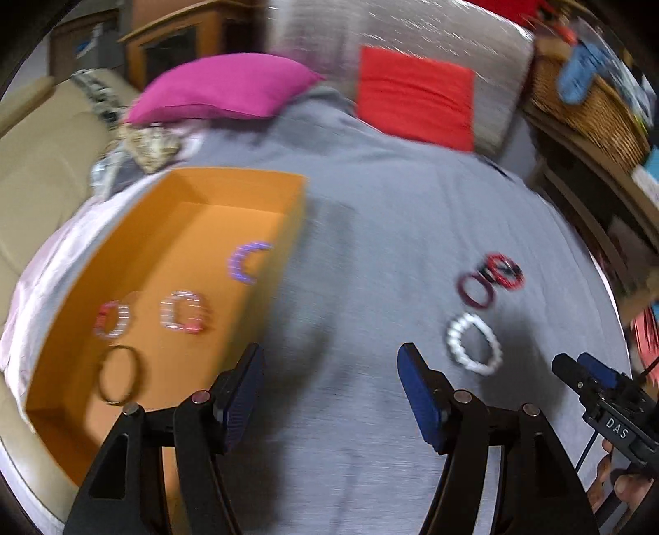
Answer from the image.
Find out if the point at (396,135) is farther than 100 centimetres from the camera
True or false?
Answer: false
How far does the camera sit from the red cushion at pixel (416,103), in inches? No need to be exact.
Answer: 24 inches
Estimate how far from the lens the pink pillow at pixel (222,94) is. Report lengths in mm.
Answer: 327 millimetres
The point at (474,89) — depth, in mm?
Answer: 601 millimetres
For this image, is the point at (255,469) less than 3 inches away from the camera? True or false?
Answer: false
